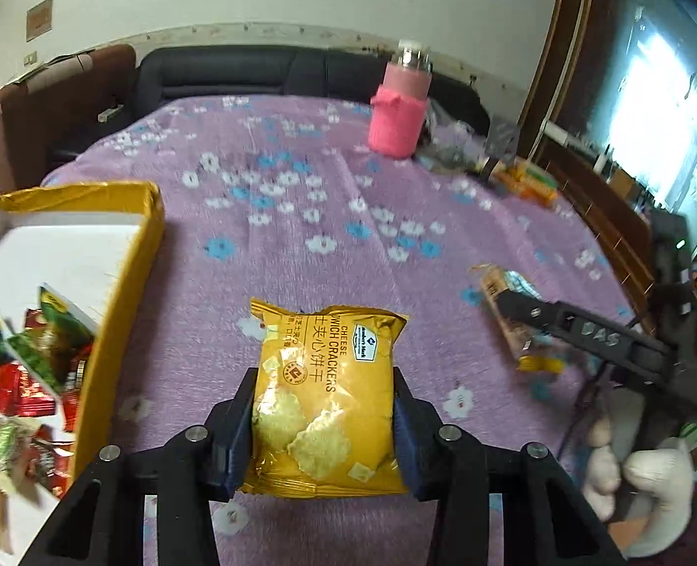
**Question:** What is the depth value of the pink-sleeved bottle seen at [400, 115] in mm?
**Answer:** 387

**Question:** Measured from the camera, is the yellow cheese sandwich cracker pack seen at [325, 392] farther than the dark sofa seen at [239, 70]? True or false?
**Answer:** False

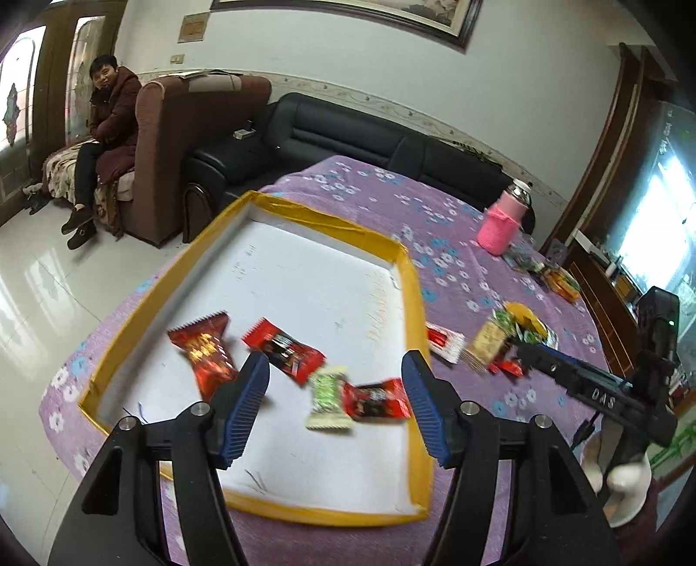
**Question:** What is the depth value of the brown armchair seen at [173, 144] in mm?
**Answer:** 962

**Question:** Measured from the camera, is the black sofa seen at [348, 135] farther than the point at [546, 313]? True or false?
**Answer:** True

